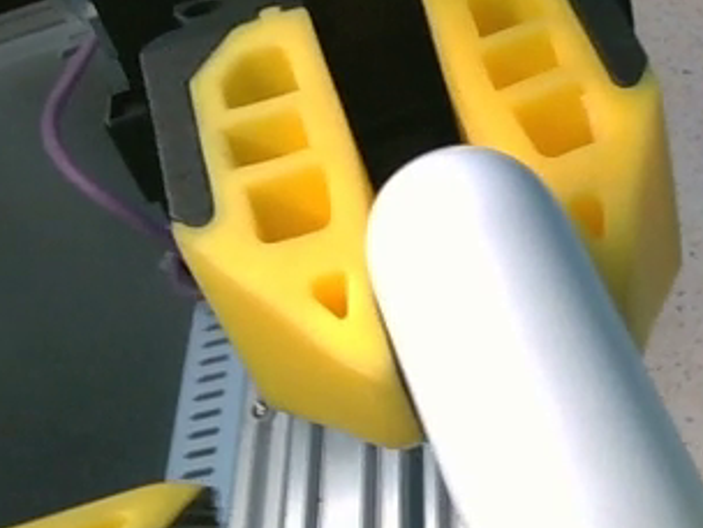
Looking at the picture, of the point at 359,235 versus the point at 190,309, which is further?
the point at 190,309

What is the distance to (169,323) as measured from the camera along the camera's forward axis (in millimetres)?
557

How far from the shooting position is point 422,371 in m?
0.10

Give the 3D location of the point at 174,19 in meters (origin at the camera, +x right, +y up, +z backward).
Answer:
(-0.028, 0.040, -0.149)

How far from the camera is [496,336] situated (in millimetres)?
89

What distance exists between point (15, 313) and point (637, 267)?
1.872 feet

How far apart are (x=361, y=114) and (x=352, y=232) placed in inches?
2.44

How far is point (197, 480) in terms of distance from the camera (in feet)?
1.58

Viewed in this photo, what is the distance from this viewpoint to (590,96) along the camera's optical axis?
11.6cm

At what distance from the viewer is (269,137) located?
127 millimetres

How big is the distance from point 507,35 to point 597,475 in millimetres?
67

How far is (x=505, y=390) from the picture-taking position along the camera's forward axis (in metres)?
0.09

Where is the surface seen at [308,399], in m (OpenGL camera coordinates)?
(-0.005, -0.017, -0.119)

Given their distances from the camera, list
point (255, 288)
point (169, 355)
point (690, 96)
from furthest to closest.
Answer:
point (169, 355) → point (690, 96) → point (255, 288)

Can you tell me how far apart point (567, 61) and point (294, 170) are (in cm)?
4.0

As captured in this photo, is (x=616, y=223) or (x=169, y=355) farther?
(x=169, y=355)

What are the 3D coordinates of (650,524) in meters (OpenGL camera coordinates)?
(0.026, -0.023, -0.077)

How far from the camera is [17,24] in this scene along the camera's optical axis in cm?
85.8

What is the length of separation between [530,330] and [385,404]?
0.03m

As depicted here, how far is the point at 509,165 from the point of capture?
9.9 cm

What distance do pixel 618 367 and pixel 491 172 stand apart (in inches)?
1.01

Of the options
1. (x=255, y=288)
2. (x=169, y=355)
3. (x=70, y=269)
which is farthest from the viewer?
(x=70, y=269)

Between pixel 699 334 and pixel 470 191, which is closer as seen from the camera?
pixel 470 191
